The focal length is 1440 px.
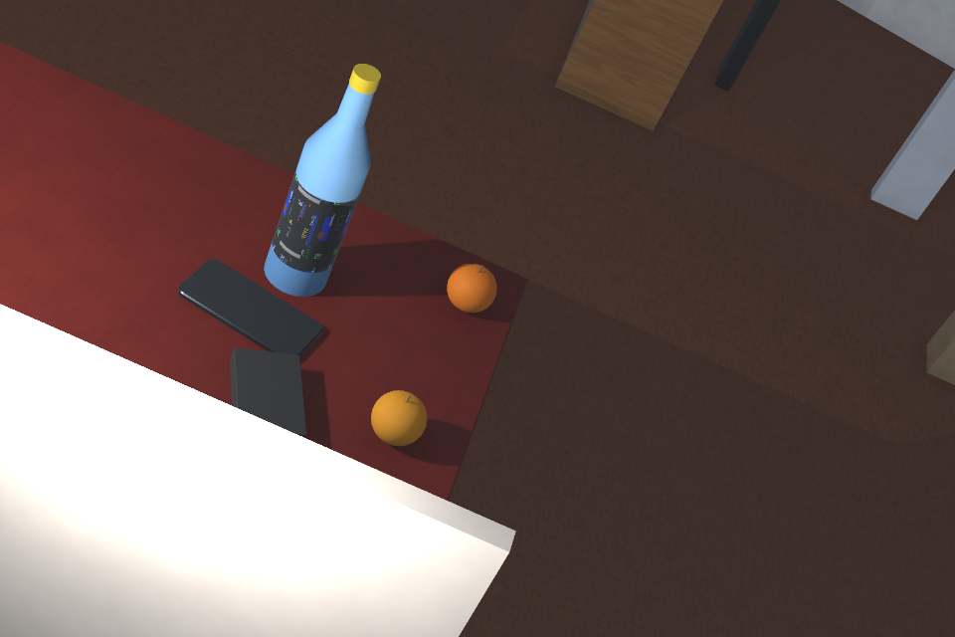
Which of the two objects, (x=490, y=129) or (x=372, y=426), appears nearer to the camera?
(x=372, y=426)

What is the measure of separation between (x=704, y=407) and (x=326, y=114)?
1.047m

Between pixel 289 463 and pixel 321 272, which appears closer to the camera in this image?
pixel 289 463

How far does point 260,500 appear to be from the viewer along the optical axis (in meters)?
1.009

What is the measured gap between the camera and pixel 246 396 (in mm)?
1518

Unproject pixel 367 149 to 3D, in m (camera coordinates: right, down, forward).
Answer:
(-0.120, -0.184, 1.577)

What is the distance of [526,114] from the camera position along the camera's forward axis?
11.345 feet

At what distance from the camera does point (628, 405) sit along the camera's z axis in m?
2.861

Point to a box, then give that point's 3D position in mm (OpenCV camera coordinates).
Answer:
(269,387), at (-222, 74, 1538)

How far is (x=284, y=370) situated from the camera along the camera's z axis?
5.126ft

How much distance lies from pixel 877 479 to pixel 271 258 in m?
1.719

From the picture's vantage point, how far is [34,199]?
1.648m

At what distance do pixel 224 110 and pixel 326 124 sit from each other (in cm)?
157.9

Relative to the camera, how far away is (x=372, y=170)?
10.188ft

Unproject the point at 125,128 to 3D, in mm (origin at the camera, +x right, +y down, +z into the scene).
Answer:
(-436, -235, 1787)

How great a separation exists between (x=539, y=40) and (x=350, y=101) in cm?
226.8

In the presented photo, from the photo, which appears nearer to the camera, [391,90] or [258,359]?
[258,359]

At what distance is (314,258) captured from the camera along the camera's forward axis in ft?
5.395
